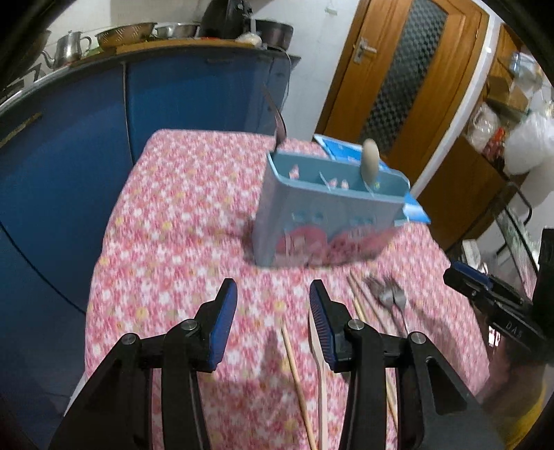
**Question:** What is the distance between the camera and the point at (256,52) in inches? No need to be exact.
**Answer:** 26 inches

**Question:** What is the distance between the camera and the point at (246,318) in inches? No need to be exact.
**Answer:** 8 inches

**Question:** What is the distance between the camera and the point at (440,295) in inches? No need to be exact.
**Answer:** 10 inches

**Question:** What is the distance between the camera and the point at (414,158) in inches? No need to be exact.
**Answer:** 49 inches

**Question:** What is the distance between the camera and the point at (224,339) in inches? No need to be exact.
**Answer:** 3 inches

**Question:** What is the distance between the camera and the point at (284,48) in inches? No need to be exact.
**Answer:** 38 inches

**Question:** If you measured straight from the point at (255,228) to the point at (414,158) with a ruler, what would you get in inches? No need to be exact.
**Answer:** 60 inches

